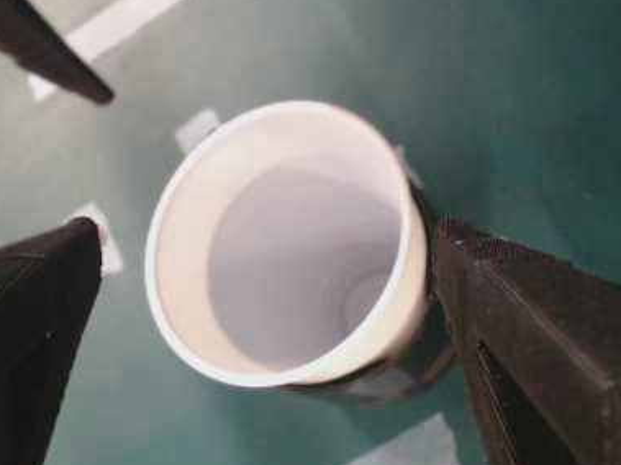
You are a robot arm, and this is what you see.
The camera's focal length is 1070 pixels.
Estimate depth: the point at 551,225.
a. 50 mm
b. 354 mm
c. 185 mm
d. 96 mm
b.
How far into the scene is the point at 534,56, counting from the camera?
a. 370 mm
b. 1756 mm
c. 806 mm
a.
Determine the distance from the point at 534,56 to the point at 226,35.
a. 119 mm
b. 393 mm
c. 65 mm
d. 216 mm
a.
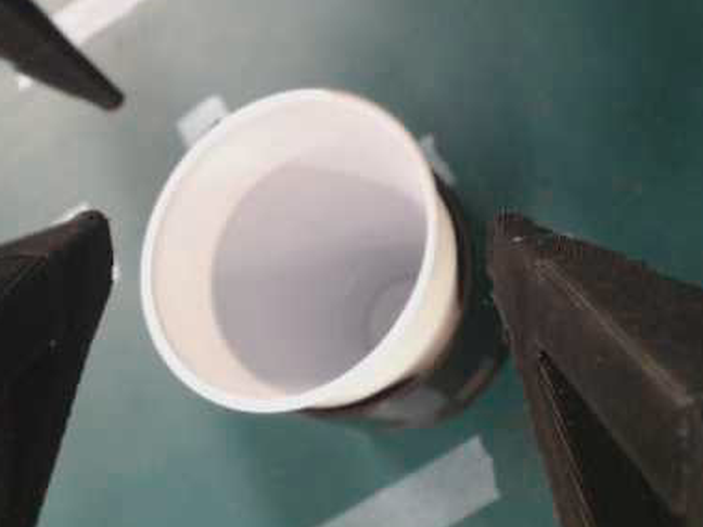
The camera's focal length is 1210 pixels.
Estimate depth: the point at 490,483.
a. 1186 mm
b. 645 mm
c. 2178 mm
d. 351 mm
d.
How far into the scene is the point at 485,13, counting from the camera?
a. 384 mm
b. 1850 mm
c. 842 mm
a.
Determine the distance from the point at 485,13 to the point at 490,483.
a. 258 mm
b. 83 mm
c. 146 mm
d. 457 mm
c.
